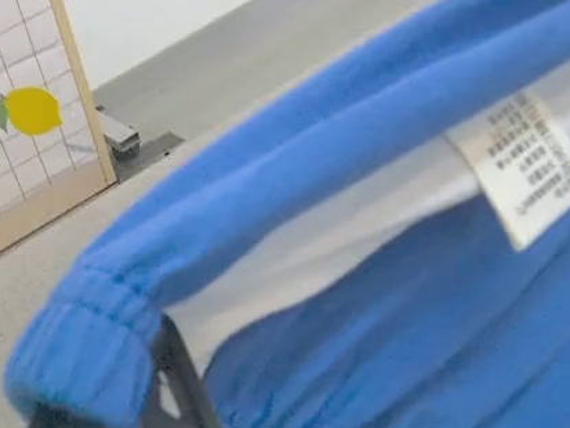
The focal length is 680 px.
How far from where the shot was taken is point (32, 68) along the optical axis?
0.950 metres

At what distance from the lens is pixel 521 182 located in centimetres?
14.7

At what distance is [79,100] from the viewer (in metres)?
1.032

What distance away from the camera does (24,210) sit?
3.408ft

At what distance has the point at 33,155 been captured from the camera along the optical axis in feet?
3.313

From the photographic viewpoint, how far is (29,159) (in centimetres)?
100.7

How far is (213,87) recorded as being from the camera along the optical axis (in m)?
1.370

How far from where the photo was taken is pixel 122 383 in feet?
0.263

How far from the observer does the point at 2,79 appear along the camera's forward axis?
0.920 metres
